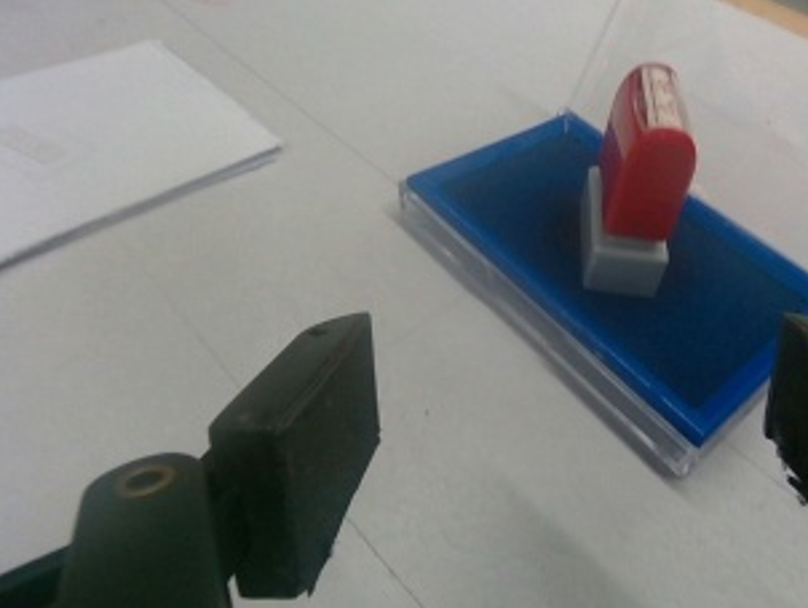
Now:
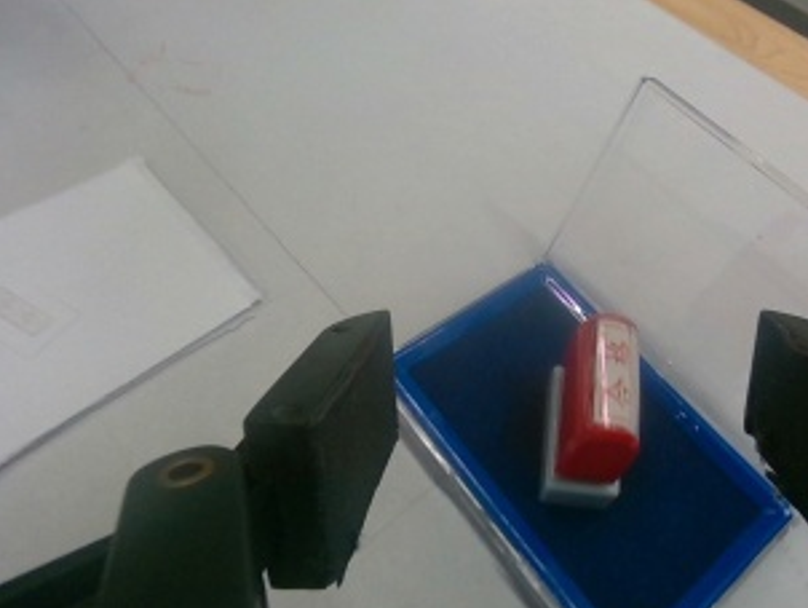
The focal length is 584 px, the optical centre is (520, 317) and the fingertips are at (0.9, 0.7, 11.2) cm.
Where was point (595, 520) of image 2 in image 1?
[643, 305]
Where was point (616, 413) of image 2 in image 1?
[670, 122]
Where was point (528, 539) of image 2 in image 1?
[577, 316]
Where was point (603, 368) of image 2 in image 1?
[652, 93]
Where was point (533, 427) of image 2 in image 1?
[571, 231]
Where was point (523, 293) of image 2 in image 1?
[546, 137]
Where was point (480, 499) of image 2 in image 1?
[524, 287]
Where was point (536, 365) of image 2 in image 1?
[567, 186]
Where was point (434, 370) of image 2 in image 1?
[467, 187]
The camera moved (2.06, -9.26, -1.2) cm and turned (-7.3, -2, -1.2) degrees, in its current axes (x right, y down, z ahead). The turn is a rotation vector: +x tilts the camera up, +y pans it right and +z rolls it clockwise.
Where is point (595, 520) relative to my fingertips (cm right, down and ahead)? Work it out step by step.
Same point in image 1: (643, 305)
Lens distortion: small
With the camera's turn undone = (643, 305) rotated by (7.3, 2, 1.2) degrees = (667, 232)
Disparity in y = 232 - 520 = -288 px
Pixels from centre = 232 - 317 = -85 px
Depth = (focal length · move down - pixels from centre · move ahead) / disparity = (584 · (-9.26) - (-85) · (-1.2)) / (-288) = (-5407.84 - 102) / (-288) = -5509.84 / (-288) = 19.1 cm
Right of the camera = (x - centre x) · depth / focal length = (595 - 520) · 19.1 / 584 = 2.5 cm
Down from the camera = (y - centre y) · depth / focal length = (520 - 317) · 19.1 / 584 = 6.6 cm
Offset = (right, down, depth) - fingertips = (2.5, 6.6, 19.1) - (0.9, 0.7, 11.2) = (1.6, 5.9, 7.9) cm
If I closed now, would that point be between the fingertips? no
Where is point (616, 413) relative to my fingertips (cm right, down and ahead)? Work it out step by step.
Same point in image 1: (670, 122)
Lens distortion: small
With the camera's turn undone = (670, 122) rotated by (7.3, 2, 1.2) degrees = (706, 36)
Disparity in y = 36 - 413 = -377 px
Pixels from centre = 36 - 317 = -281 px
Depth = (focal length · move down - pixels from centre · move ahead) / disparity = (584 · (-9.26) - (-281) · (-1.2)) / (-377) = (-5407.84 - 337.2) / (-377) = -5745.04 / (-377) = 15.2 cm
Right of the camera = (x - centre x) · depth / focal length = (616 - 520) · 15.2 / 584 = 2.5 cm
Down from the camera = (y - centre y) · depth / focal length = (413 - 317) · 15.2 / 584 = 2.5 cm
Offset = (right, down, depth) - fingertips = (2.5, 2.5, 15.2) - (0.9, 0.7, 11.2) = (1.6, 1.8, 4.0) cm
If I closed now, would that point be between the fingertips? no
